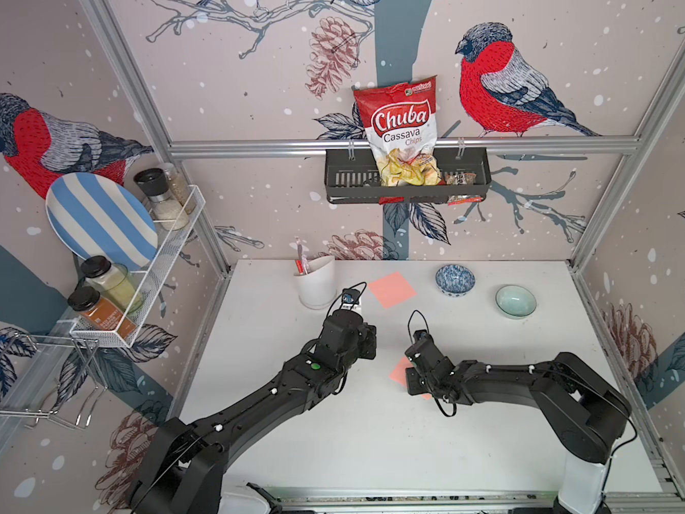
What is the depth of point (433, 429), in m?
0.891
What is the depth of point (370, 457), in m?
0.850
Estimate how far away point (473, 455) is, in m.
0.850
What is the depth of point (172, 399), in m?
0.995
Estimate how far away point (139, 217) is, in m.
0.804
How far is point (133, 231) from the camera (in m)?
0.787
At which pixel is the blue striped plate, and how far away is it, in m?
(118, 228), 0.752 m
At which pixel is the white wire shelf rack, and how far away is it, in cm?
(118, 318), 64.5 cm
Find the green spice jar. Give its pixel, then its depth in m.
(112, 282), 0.656 m
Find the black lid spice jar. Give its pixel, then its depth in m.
(171, 214), 0.849 m
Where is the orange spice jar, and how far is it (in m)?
(105, 314), 0.634 m
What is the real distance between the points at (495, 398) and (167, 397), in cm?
83.7
